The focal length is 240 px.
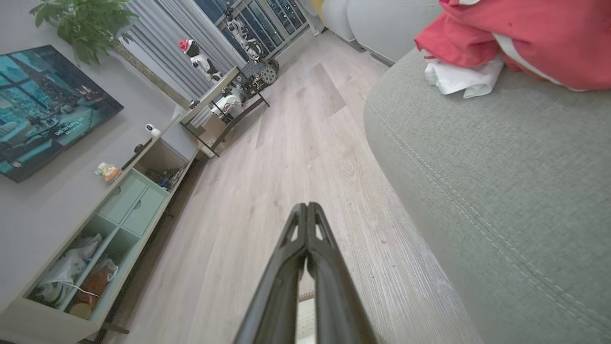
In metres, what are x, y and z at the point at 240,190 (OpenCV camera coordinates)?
(-0.395, 0.110, 1.470)

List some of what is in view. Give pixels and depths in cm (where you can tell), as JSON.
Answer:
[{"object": "clothing", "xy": [515, 33], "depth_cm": 18.5}, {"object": "small side table", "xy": [215, 91]}, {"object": "low TV cabinet", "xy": [110, 229], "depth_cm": 145.3}]

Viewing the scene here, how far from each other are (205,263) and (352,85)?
1258mm

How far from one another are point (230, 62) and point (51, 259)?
118.29 inches

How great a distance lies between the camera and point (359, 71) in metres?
1.495

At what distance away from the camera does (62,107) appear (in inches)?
69.55

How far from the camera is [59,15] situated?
2.080 meters

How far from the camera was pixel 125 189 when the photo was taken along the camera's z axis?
5.213 ft

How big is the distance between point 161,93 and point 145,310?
2447 mm

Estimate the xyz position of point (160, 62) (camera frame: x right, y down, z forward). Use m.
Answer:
(-1.869, -1.429, 3.052)

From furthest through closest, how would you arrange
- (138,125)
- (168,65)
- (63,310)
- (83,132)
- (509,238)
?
1. (168,65)
2. (138,125)
3. (83,132)
4. (63,310)
5. (509,238)

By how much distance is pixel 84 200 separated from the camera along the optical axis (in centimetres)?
164.4

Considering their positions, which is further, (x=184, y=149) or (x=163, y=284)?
(x=184, y=149)

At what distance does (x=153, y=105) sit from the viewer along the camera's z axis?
2639 mm

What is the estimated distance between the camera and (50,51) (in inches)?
75.20

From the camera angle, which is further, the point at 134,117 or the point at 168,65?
the point at 168,65

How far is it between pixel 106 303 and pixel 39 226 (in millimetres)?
663

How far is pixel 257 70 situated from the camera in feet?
9.935
